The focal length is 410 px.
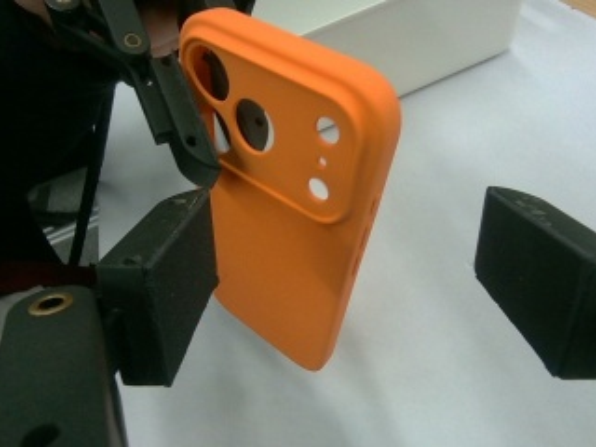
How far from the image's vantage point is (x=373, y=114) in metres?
0.095

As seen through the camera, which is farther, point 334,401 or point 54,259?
point 54,259

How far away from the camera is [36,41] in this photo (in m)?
0.222

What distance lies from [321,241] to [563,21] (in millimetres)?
408

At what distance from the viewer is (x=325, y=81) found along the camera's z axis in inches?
3.89

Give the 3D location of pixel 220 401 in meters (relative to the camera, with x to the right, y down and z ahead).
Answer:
(-0.045, 0.104, 0.239)

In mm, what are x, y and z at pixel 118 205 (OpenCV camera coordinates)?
(-160, -16, 369)

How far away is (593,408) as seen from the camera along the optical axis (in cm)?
19.1

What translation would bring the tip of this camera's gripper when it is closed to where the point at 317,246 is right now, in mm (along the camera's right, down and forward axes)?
(-8, 1, 21)

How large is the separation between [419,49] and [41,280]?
1.359ft

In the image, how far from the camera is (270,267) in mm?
159

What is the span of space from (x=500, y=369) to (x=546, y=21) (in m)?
0.356

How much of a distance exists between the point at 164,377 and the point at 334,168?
64mm

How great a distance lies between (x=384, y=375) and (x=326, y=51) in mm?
182

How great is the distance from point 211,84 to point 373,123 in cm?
6.3

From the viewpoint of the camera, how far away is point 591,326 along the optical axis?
72 millimetres

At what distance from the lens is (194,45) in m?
0.119

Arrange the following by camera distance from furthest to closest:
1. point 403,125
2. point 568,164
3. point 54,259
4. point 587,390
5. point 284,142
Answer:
point 54,259 > point 403,125 > point 568,164 > point 587,390 > point 284,142

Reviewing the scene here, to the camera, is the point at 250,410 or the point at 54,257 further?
the point at 54,257

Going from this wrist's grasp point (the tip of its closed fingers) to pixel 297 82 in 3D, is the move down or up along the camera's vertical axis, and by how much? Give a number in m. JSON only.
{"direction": "up", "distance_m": 0.041}

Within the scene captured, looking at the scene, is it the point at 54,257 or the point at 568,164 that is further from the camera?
the point at 54,257

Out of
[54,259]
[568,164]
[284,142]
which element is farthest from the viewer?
[54,259]

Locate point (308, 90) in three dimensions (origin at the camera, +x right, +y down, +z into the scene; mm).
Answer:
(3, -33, 100)

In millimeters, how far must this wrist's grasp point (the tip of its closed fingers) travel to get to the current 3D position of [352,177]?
19

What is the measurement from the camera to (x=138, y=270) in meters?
0.070

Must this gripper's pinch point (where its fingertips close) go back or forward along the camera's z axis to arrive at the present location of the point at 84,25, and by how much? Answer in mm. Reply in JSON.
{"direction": "forward", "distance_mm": 20}

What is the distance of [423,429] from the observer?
0.204 meters
